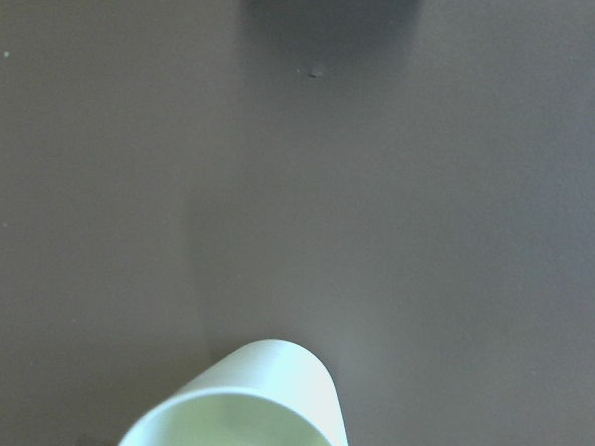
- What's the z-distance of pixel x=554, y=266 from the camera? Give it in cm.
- Around 20.2 cm
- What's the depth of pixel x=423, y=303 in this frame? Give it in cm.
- Around 21.0 cm
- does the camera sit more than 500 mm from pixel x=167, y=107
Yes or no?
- No
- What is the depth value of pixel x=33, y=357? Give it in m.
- Around 0.237 m
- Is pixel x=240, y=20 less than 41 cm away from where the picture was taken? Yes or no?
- Yes
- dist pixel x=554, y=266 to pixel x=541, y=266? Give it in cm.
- Around 0.5 cm
